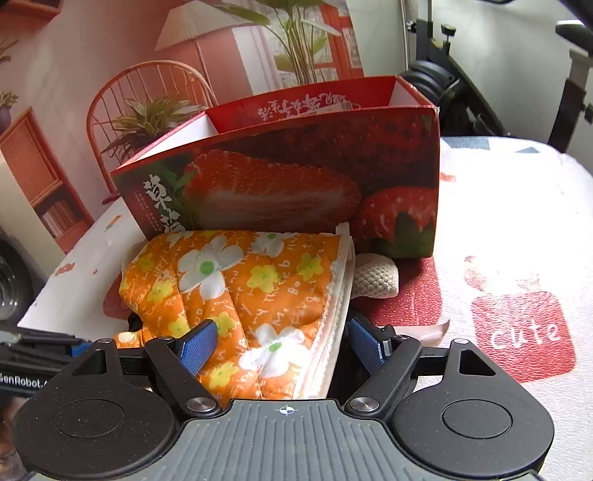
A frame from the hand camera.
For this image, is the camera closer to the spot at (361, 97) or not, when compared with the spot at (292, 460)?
No
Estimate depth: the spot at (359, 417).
5.4 cm
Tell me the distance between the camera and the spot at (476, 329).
16.2 cm
